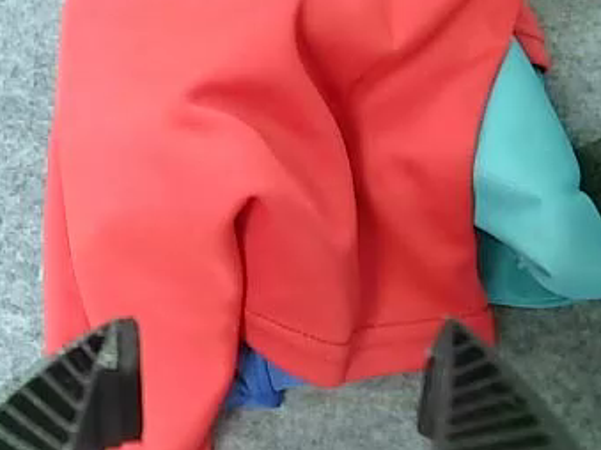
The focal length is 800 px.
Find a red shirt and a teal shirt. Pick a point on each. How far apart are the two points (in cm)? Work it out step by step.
Red shirt: at (279, 82), depth ≈ 22.3 cm
Teal shirt: at (525, 188), depth ≈ 23.5 cm
Gap in the image plane ≈ 7.9 cm
Depth gap = 23.5 − 22.3 = 1.2 cm
Straight-line distance = √(gap in the image plane² + depth gap²) = √(7.9² + 1.2²) = 8.0 cm
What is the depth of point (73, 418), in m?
0.107
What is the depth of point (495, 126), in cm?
23.8
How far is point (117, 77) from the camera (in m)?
0.244
